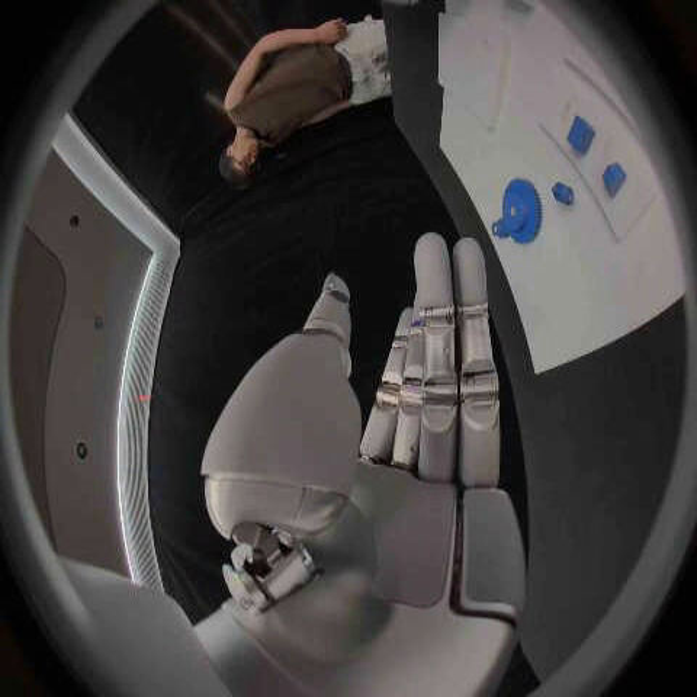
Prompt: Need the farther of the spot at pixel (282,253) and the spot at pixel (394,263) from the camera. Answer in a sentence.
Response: That would be the spot at pixel (282,253).

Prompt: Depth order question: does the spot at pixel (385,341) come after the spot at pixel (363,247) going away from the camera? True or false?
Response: False.

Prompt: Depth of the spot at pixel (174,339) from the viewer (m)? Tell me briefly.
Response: 1.025 m or so.

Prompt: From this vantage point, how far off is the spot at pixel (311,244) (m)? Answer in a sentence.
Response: The spot at pixel (311,244) sits about 0.922 m away.

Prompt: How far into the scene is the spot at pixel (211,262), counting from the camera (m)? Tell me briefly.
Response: Roughly 1.106 m from the viewpoint.

